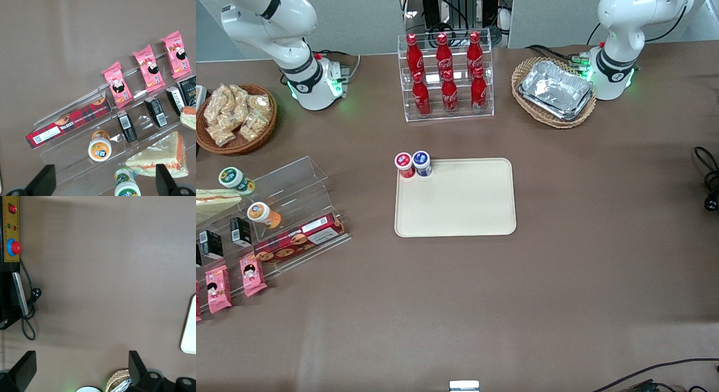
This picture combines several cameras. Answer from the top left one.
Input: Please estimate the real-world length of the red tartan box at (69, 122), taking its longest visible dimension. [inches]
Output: close to 9.3 in
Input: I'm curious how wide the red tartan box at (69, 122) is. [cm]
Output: Roughly 4.5 cm.
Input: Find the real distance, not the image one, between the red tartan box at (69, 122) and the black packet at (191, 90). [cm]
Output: Best guess: 32.9 cm.
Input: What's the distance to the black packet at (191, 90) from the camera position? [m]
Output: Looks like 0.442 m.
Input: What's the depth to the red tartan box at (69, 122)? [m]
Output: I'd say 0.449 m.
